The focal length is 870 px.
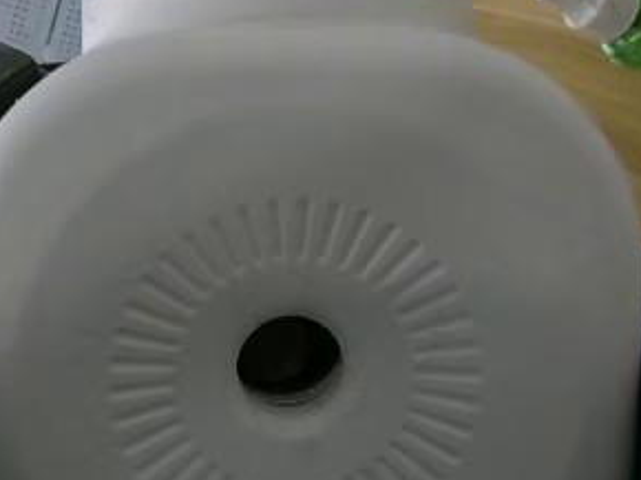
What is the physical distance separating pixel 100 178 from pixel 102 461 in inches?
0.88

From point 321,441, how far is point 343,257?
0.015 metres

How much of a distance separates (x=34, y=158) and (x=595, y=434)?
4.9cm

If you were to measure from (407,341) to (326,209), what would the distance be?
1.2 cm

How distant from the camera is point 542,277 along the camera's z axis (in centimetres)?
7.1

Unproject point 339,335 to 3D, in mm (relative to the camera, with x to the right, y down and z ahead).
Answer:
(1, 7, 71)

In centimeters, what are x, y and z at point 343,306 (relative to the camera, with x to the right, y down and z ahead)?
(0.2, 0.5, 7.0)

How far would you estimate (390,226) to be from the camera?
0.068 metres

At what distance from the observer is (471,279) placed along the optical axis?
70mm

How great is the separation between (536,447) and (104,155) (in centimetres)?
4.1

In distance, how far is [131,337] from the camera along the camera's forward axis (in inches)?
2.62

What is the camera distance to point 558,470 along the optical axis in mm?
74

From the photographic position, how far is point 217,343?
6.9cm

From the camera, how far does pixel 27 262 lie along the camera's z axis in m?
0.064

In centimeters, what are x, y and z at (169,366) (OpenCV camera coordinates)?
(-1.2, 1.0, 6.8)

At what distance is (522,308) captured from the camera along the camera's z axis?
71mm

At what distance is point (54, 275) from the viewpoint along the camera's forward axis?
64 millimetres

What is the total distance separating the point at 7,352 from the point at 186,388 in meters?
0.014
